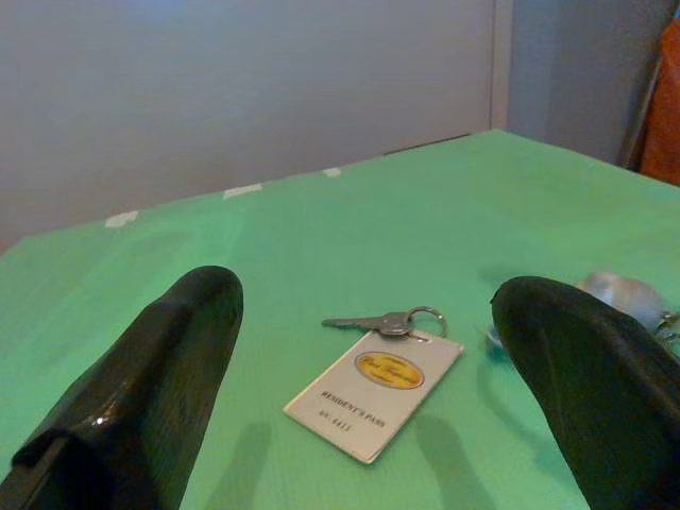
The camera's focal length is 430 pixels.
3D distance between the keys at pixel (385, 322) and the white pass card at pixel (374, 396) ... 2.1in.
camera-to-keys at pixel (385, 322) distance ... 9.7in.
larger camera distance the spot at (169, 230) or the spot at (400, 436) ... The spot at (169, 230).
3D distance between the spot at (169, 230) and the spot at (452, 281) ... 11.9in.
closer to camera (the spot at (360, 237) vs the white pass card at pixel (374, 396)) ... The white pass card at pixel (374, 396).
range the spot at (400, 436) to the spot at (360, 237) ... 7.8in.
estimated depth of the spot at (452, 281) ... 11.1in.
